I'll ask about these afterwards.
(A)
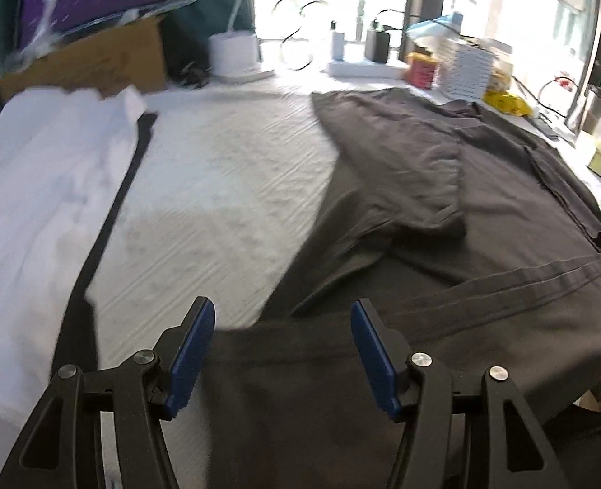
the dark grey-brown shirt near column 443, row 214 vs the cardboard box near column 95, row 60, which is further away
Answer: The cardboard box.
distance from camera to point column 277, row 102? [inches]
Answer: 12.9 inches.
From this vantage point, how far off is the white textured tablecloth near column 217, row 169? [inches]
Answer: 9.1 inches.
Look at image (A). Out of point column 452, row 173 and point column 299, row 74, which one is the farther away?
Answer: Point column 299, row 74.
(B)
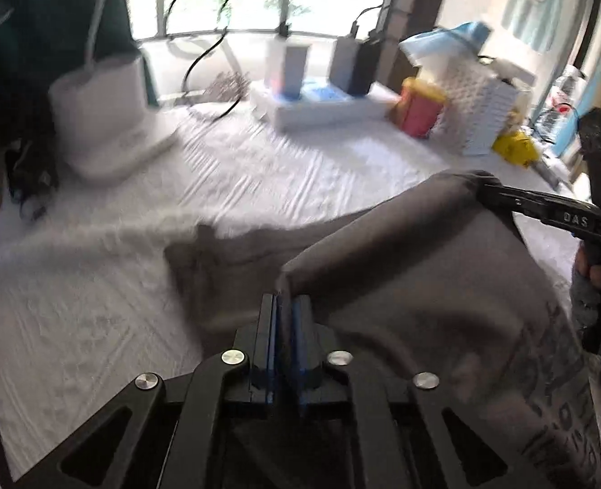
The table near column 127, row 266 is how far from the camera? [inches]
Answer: 5.6 inches.
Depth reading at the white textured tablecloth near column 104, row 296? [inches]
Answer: 5.0 inches.
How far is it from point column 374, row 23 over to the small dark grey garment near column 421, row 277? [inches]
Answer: 16.3 inches.
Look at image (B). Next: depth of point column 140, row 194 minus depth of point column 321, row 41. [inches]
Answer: -52.7 inches.
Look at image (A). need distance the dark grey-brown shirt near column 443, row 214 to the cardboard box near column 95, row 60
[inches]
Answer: 18.1 inches.
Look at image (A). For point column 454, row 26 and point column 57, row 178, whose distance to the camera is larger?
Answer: Point column 454, row 26.
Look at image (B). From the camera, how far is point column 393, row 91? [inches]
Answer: 14.9 inches.
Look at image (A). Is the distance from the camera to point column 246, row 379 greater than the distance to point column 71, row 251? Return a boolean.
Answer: False
